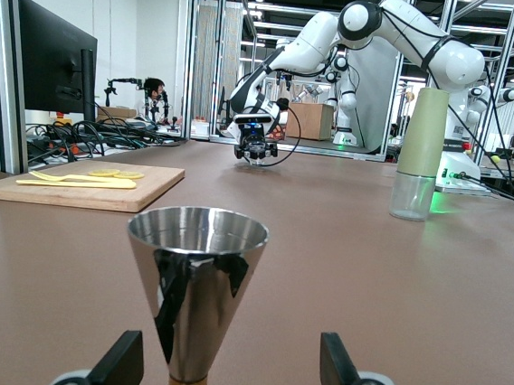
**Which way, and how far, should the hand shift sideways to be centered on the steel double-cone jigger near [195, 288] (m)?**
0.006 m left

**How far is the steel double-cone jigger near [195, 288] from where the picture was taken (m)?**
~0.100 m

